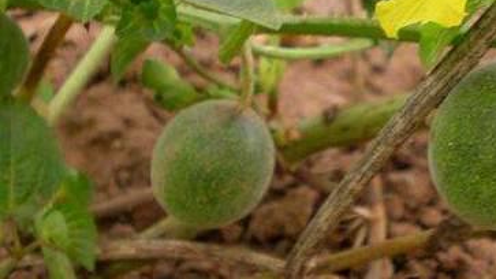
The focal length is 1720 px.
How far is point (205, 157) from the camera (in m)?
0.353
